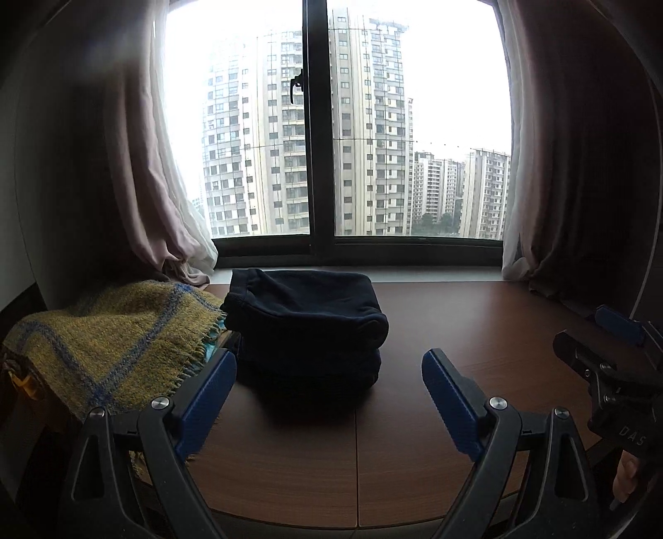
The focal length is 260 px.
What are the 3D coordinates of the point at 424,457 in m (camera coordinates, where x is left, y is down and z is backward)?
(-0.136, 0.249, -0.282)

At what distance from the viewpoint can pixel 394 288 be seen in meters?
0.72

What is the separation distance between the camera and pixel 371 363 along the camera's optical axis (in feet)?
1.19

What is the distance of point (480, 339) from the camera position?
1.641 feet

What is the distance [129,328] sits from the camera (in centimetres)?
43.1

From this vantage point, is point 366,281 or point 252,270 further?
point 366,281

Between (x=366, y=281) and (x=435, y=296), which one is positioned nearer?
(x=366, y=281)

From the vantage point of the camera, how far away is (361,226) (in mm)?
871

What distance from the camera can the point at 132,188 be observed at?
50.9 centimetres

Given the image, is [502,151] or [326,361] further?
[502,151]

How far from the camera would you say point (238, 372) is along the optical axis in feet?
1.45

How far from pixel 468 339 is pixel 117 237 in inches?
37.51

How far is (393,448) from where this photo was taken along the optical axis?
30.3 centimetres

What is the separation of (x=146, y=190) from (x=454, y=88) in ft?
3.42

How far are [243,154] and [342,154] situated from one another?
33.7cm

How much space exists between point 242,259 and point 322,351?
1.997 feet

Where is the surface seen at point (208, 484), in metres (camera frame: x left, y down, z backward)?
(0.168, 0.282, -0.242)
